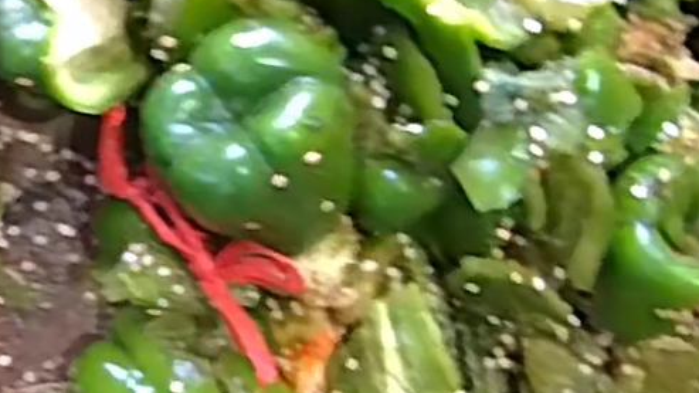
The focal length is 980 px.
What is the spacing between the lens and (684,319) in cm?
37.9

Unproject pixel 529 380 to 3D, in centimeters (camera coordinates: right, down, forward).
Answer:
(7.3, 7.5, 42.0)

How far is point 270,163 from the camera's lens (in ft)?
0.982

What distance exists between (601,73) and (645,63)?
2.72 inches

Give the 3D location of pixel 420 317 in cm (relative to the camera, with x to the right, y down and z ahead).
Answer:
(2.6, 4.5, 37.7)

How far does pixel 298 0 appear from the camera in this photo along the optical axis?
0.374m

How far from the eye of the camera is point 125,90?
0.322 meters

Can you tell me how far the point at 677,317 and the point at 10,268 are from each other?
25.2cm

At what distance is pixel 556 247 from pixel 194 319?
5.61 inches

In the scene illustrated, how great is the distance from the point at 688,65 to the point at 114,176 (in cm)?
24.0

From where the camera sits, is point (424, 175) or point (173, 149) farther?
point (424, 175)

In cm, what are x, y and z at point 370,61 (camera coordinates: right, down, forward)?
(0.8, -5.0, 36.6)

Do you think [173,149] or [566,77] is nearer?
[173,149]

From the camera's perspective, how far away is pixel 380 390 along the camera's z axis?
382 mm

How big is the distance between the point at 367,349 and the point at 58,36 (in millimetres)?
165

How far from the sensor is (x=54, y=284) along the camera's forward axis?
1.255ft

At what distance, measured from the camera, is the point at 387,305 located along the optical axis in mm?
375

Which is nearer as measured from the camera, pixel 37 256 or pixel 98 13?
pixel 98 13

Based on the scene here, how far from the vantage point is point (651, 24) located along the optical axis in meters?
0.402

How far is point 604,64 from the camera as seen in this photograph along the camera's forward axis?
35.1 centimetres

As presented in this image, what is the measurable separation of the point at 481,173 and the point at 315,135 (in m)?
0.074

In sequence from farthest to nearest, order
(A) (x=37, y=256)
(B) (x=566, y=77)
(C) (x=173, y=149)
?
(A) (x=37, y=256), (B) (x=566, y=77), (C) (x=173, y=149)

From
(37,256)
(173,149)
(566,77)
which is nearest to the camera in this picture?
(173,149)
